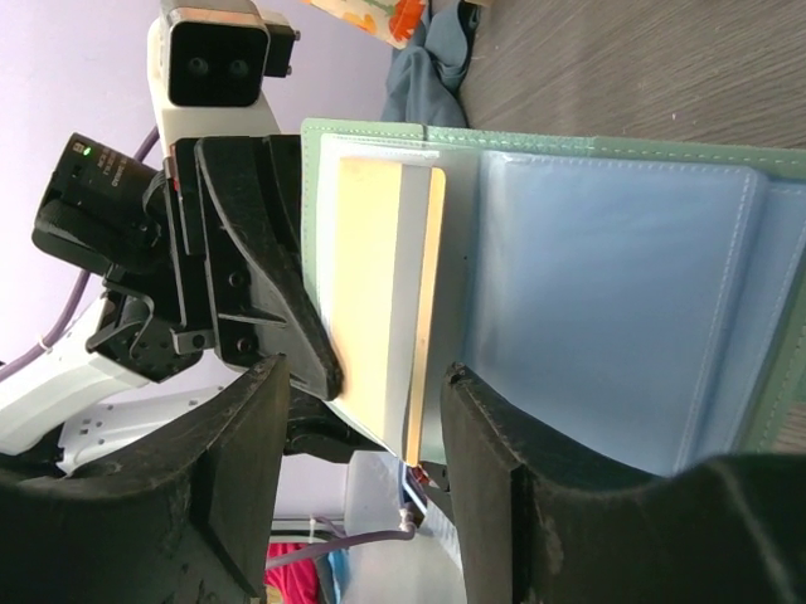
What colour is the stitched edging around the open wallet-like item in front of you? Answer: Pale green
side-to-side offset of the cream card @ (x=383, y=288) from fingertips
[millimetres] Answer: 6 to the right
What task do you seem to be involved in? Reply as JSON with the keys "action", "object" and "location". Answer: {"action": "insert or remove", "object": "cream card with a grey stripe", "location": "pocket of a blue and green wallet"}
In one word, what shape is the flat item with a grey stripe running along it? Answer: Rectangular
How far ahead along the tool axis is the cream card @ (x=383, y=288) from the TCP in millimetres? Digits only. Answer: 22
